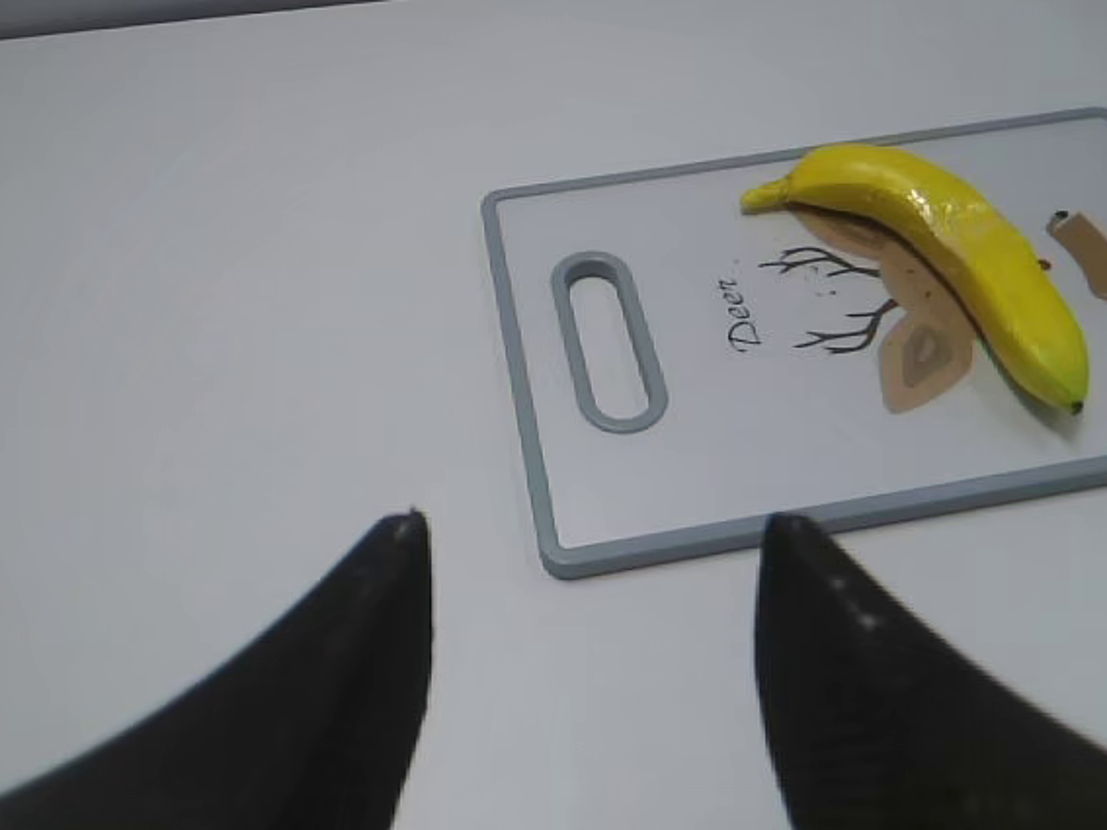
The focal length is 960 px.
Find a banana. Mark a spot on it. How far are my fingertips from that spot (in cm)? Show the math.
Where the fingertips would meet: at (592, 591), depth ≈ 12.0 cm
Banana: at (893, 186), depth ≈ 46.5 cm
Forward = object depth − fingertip depth = 46.5 − 12.0 = 34.5 cm
Right of the fingertips ≈ 15.2 cm
Down from the fingertips ≈ -10.3 cm
Total distance = √(forward² + right² + down²) = √(34.5² + 15.2² + (-10.3)²) = 39.1 cm
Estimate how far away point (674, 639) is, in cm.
35.6
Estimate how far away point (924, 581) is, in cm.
36.9
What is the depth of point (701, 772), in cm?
32.5
